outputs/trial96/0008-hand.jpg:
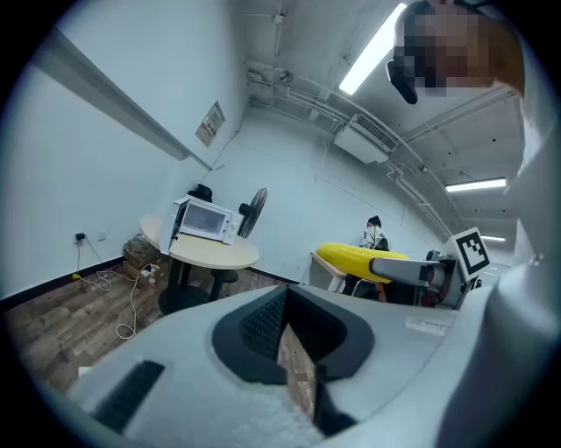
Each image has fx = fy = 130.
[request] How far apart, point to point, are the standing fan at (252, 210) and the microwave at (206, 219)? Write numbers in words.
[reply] three feet
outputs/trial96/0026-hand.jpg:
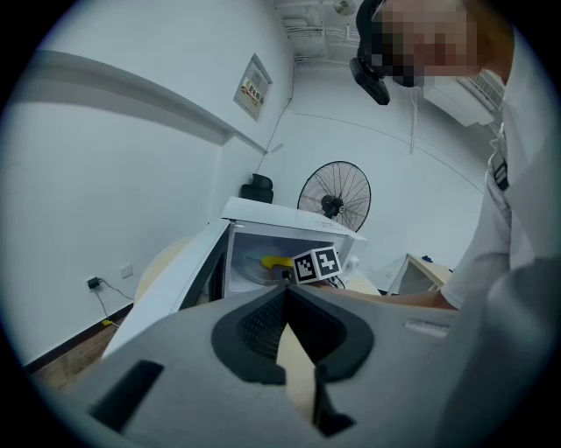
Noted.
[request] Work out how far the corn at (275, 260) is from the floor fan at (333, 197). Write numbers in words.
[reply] three feet
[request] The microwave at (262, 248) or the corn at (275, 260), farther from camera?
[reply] the microwave
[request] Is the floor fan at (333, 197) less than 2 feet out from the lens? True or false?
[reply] false
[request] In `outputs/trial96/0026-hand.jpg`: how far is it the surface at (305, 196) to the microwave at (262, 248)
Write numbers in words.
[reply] two feet
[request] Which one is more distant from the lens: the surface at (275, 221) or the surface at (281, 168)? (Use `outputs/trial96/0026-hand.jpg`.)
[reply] the surface at (281, 168)
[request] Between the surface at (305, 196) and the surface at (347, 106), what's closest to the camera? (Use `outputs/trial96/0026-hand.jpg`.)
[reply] the surface at (305, 196)
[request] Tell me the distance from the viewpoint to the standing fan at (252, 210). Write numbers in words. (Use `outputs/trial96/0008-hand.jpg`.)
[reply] six feet
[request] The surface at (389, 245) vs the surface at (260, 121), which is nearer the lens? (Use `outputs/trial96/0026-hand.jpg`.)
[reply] the surface at (260, 121)
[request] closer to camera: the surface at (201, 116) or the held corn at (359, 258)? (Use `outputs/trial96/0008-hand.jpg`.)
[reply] the held corn at (359, 258)
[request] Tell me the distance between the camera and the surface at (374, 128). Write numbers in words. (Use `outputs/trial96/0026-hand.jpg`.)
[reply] four feet
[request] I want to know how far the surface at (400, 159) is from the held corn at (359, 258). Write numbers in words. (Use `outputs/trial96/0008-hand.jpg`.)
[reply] ten feet
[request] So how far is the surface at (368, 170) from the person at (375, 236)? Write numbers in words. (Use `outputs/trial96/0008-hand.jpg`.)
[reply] seven feet
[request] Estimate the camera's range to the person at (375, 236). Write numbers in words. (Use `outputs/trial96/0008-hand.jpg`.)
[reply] four feet
